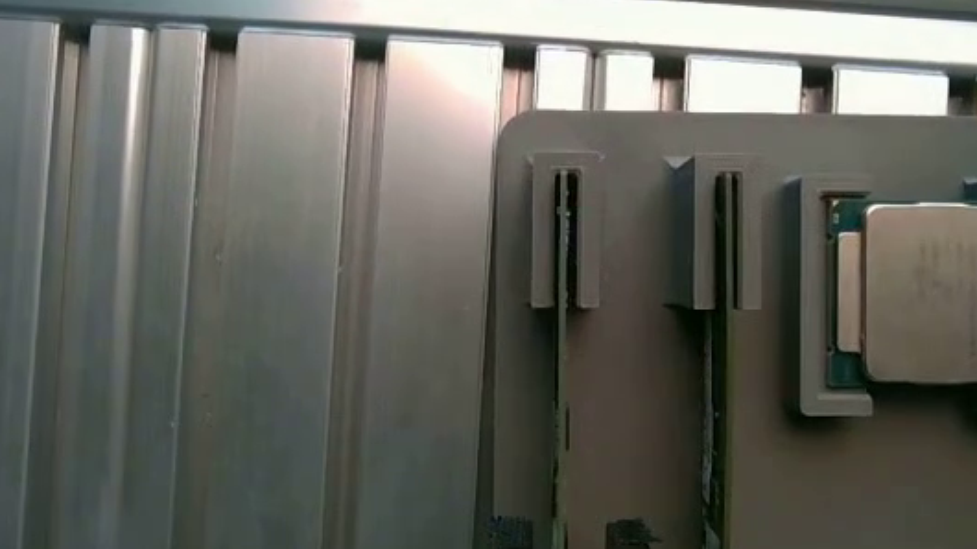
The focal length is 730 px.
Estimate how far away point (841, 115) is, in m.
0.19
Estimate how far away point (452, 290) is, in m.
0.19
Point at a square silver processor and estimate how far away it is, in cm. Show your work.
Pixel: (939, 325)
Edge pixels: (941, 205), (941, 384)
Size in the image = 384 - 205 = 179 px
Real size ~ 4.2 cm
Depth = focal length * real size / size in the image = 730 * 4.2 / 179 = 17.1 cm
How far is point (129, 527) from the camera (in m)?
0.19
